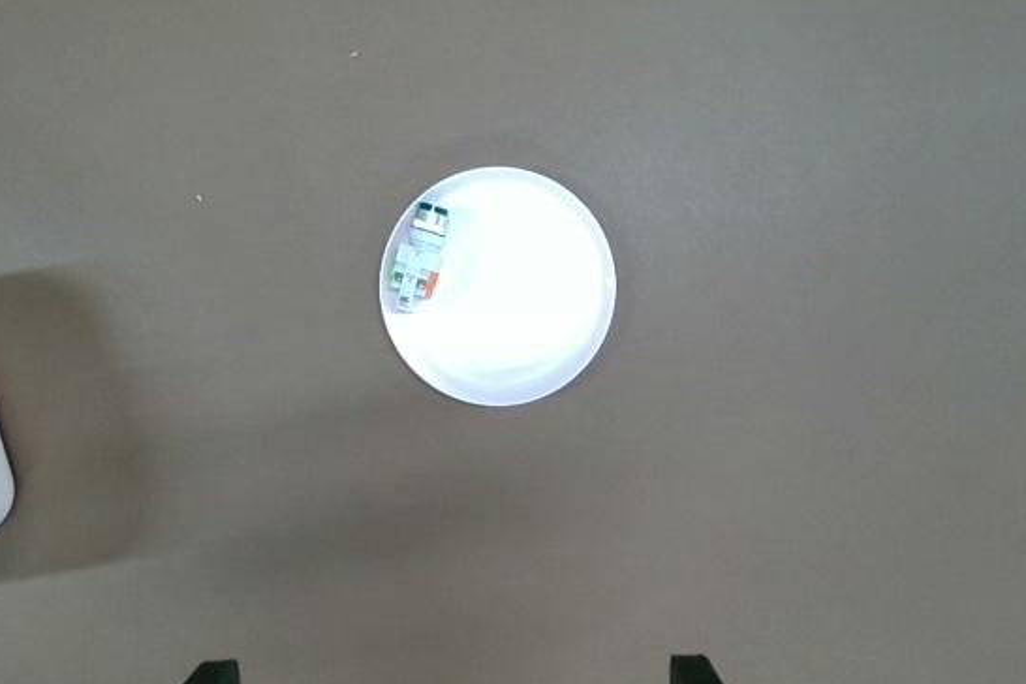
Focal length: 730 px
Q1. How wide is the plate, so I know how far to open the claw? Report lengths in cm. Just the number.
A1. 18.3

